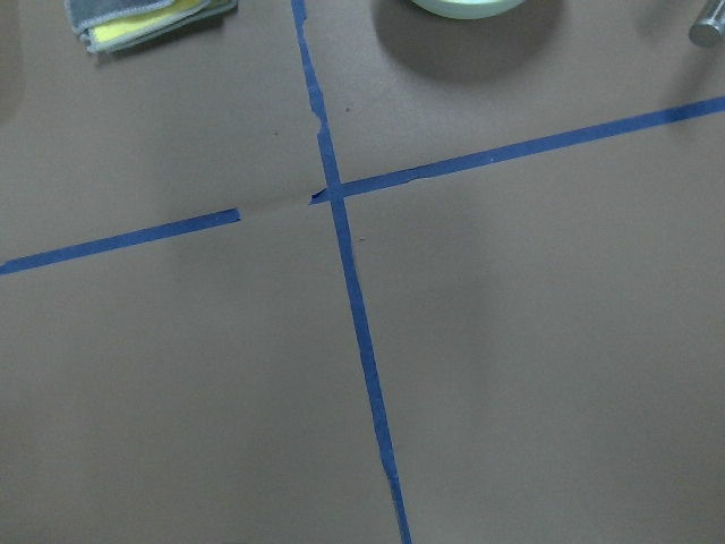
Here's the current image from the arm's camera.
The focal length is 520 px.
Question: Could you estimate how far the surface at (134, 316) is from the camera?
Answer: about 38.2 cm

Question: How much is the distance from the surface at (134, 316) to the surface at (382, 491)?
Answer: about 21.6 cm

Question: If I drew a straight line from the surface at (219, 188) to the surface at (621, 467), how long would it be?
Answer: about 33.6 cm

Question: What distance separates the surface at (219, 188) from the camera?
Answer: about 38.2 cm

Question: Report the depth value at the surface at (382, 491).
Answer: about 35.7 cm

Question: Distance of the surface at (206, 103) from the lens?
Answer: about 38.8 cm

Question: the surface at (621, 467) or the surface at (9, 196) nearer to camera
Answer: the surface at (621, 467)

